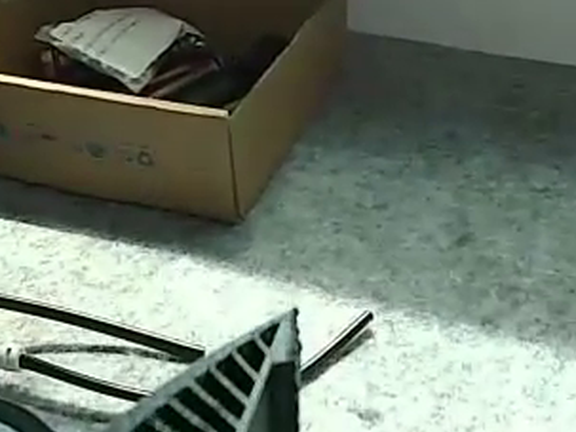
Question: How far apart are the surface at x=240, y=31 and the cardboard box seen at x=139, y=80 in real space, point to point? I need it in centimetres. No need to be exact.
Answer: 8 centimetres

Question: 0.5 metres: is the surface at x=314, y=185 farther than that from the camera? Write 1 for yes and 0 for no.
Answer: 0

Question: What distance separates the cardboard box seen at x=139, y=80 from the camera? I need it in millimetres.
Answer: 400 millimetres

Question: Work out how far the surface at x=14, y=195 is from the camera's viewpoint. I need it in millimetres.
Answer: 370 millimetres

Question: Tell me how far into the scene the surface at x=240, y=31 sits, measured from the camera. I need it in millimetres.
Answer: 459 millimetres

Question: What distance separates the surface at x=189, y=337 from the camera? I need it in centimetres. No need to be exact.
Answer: 30 centimetres

